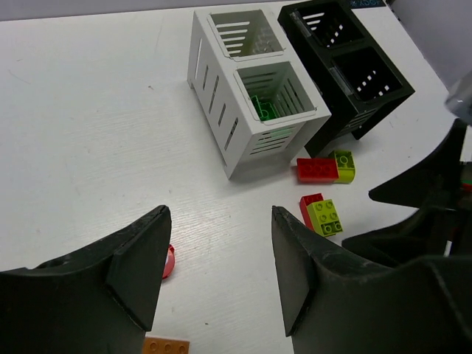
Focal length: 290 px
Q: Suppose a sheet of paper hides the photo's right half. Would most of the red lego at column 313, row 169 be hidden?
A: yes
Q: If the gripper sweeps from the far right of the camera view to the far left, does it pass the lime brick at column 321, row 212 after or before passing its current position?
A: before
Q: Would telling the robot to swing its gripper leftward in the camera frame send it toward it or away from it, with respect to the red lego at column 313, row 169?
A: away from it
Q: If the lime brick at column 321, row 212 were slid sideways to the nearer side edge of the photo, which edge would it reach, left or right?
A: right
